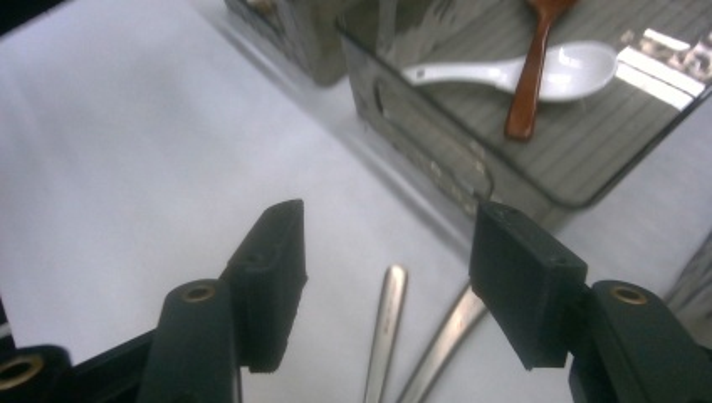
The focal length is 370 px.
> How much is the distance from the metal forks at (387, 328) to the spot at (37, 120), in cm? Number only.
33.2
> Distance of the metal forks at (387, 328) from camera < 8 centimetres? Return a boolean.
false
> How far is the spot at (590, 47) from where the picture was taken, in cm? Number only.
22.3
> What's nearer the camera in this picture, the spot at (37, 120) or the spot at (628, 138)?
spot at (628, 138)
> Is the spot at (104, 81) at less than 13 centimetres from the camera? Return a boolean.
false
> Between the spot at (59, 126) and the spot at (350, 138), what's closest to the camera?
spot at (350, 138)
